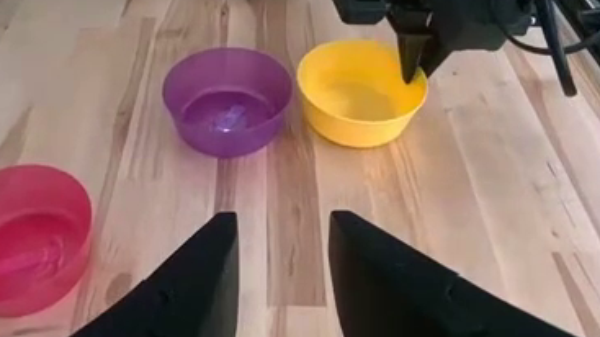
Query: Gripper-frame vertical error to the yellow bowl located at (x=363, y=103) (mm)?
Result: The gripper should go 92mm down.
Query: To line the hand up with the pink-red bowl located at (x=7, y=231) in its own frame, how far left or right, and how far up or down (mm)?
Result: It's 201mm to the left and 161mm down.
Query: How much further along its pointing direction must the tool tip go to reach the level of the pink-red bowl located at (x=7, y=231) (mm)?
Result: It's 278mm.
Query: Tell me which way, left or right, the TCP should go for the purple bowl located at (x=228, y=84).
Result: I'd say left.
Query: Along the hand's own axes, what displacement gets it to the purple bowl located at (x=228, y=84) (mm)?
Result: Move 26mm to the left, 78mm down and 431mm forward.
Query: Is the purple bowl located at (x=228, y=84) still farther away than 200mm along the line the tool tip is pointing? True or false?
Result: true
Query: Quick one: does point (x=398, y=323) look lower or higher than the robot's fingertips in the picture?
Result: In the picture, point (x=398, y=323) appears lower than the robot's fingertips.
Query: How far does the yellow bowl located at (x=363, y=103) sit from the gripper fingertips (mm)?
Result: 433mm, roughly.
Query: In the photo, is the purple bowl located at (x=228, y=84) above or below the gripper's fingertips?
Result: The purple bowl located at (x=228, y=84) appears above the gripper's fingertips in the photo.
